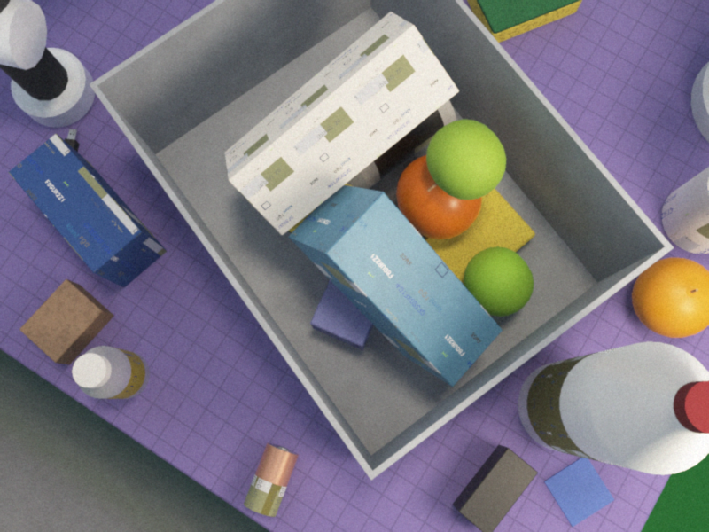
how far the bottle at (622, 407) from the spot at pixel (478, 117)
Answer in centimeters. -> 36.7
Between the bottle at (622, 407) and the box at (396, 281), which is at greater depth? -> box
I want to know how far the spot at pixel (58, 323) is from the camera. Answer in centimeters. -> 69.2
